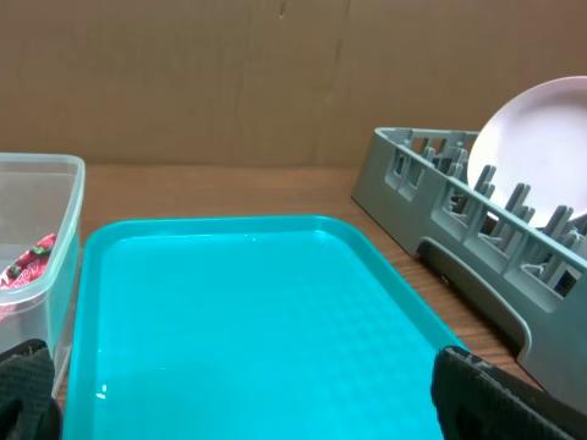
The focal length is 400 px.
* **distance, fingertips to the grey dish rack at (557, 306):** 12.8 in
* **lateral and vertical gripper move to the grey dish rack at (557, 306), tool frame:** right: 9.6 in, down: 4.8 in
